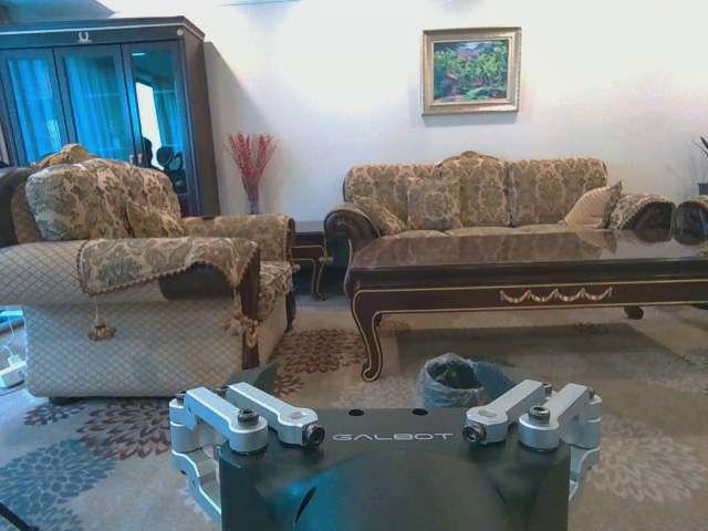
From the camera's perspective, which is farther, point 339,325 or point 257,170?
point 257,170

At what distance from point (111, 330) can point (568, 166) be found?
329.0 cm

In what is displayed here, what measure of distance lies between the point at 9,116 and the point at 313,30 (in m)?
2.48

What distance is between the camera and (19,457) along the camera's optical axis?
1434 millimetres

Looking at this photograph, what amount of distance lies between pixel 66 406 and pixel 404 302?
143.6 centimetres

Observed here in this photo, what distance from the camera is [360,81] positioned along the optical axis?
3.59 metres

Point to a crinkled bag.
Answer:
(459,382)

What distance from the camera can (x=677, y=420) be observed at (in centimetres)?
149.4

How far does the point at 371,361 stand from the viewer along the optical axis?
188.1 cm

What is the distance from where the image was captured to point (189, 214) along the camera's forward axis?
3.45m

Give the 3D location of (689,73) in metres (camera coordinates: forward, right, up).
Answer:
(3.482, 2.679, 1.593)

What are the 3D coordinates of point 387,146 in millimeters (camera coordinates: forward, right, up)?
(3692, 267, 1059)

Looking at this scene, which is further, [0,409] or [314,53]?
[314,53]

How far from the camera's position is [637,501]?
114.5cm

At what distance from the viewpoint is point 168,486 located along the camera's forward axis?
1.28 meters

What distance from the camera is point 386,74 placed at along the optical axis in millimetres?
3570

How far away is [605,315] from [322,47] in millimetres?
2904

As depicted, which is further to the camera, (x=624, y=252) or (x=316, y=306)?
(x=316, y=306)
